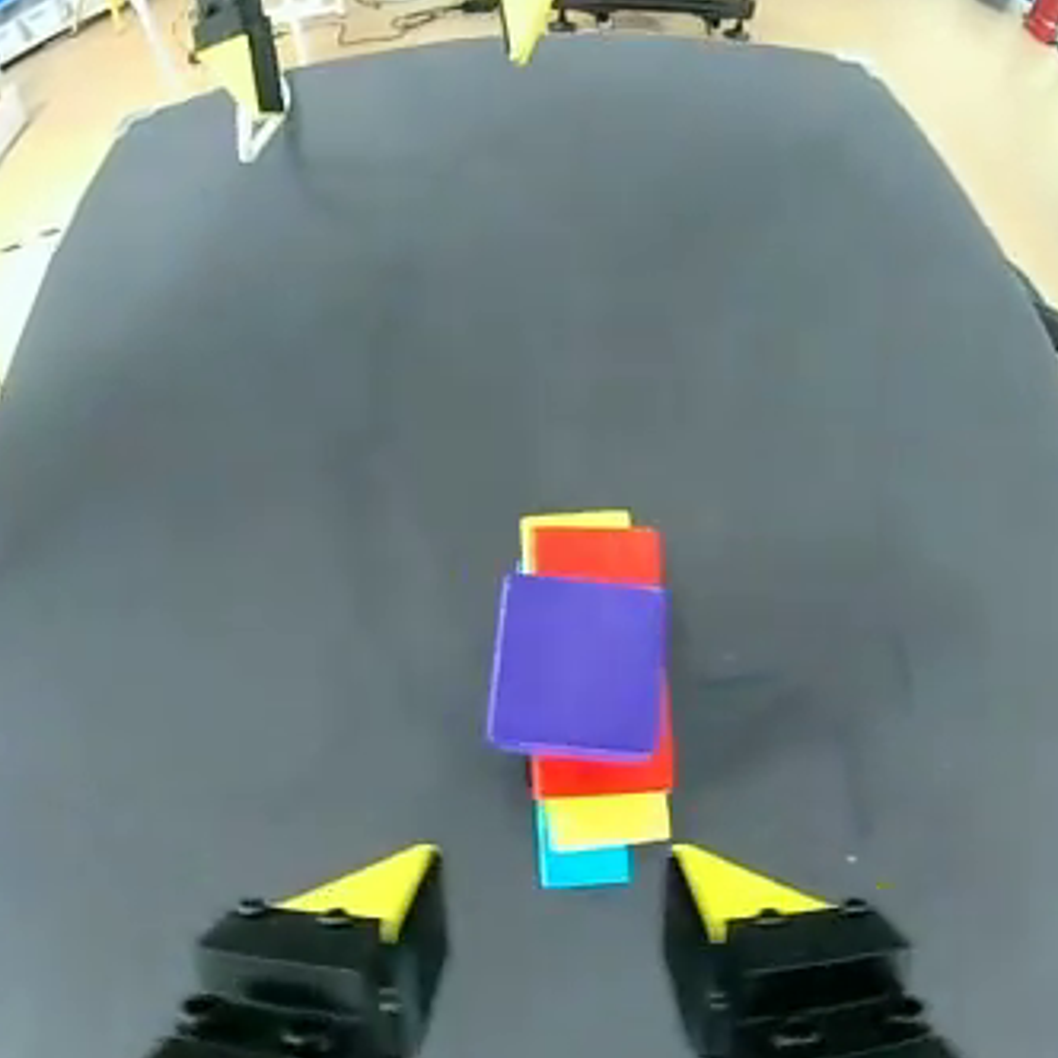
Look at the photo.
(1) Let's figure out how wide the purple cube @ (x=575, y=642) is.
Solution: 34 mm.
